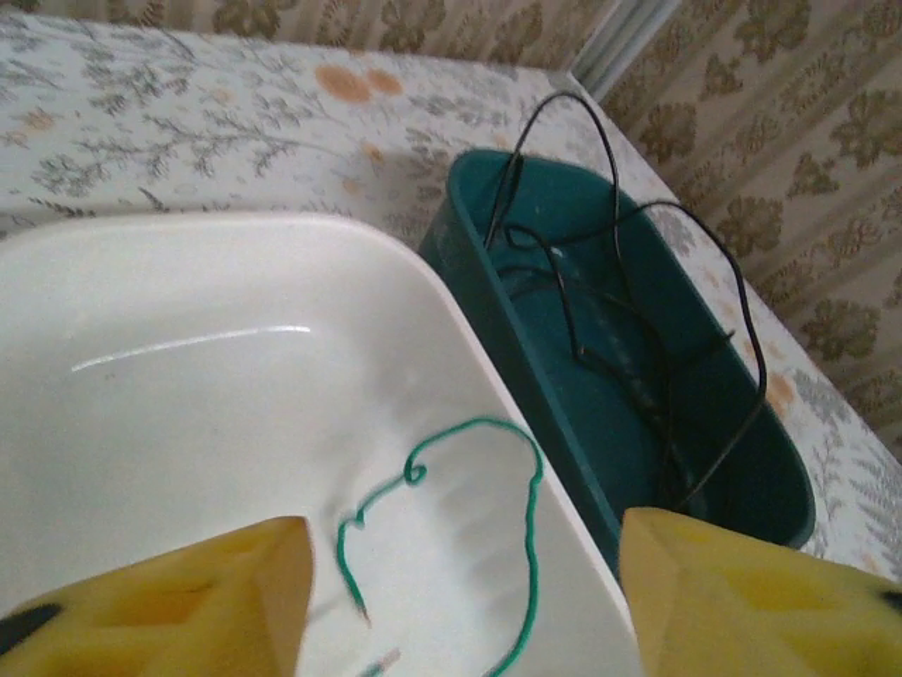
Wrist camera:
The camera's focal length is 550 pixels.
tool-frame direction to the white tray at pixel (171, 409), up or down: Down.
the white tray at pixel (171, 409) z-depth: 20.7 centimeters.
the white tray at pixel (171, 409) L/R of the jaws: Left.
